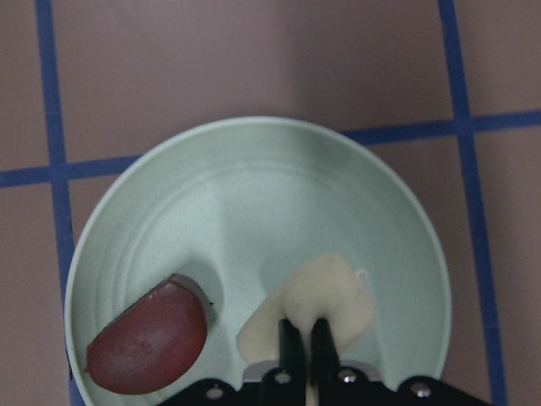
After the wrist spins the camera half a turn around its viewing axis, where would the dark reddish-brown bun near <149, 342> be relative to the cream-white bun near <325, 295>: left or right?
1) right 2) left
1) right
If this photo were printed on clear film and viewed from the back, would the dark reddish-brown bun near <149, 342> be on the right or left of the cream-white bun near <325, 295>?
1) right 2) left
1) right
